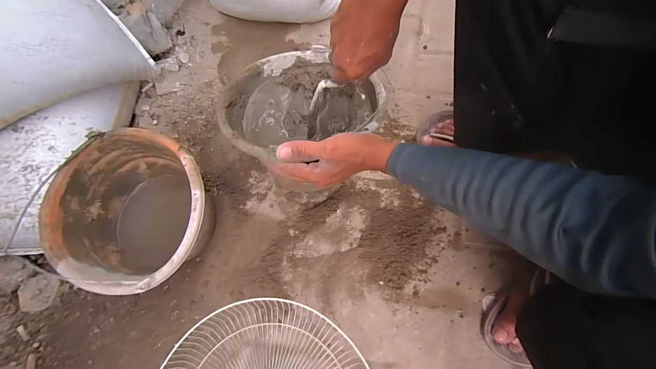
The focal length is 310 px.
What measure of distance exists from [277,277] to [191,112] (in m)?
0.41

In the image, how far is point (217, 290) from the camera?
0.55 meters

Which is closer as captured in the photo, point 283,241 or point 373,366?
point 373,366

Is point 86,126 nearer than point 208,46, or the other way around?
point 86,126

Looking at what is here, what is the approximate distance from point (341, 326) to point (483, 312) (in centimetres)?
24.0

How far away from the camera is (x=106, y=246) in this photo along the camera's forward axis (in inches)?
20.05

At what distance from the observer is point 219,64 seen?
70.9 cm

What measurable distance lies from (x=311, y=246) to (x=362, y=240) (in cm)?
9.5

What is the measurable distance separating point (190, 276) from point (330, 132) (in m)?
0.37

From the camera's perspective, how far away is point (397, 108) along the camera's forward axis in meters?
0.65

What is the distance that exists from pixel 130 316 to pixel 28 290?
0.607 ft

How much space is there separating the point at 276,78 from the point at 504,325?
56.4 cm

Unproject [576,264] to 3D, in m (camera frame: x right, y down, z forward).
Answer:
(0.209, 0.067, 0.257)

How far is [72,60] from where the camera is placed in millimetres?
495

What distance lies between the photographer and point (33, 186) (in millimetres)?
500

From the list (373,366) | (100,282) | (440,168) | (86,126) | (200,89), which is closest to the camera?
(440,168)

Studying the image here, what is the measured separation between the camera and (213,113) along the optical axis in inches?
26.56

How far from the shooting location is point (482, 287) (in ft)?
1.74

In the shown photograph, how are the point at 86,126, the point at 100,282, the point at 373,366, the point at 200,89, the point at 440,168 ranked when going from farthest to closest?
1. the point at 200,89
2. the point at 86,126
3. the point at 373,366
4. the point at 100,282
5. the point at 440,168

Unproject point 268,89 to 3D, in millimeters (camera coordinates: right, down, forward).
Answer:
(-105, -167, 540)

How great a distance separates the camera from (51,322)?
533mm

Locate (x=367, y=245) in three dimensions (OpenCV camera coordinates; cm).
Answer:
(7.1, 11.1, 55.3)
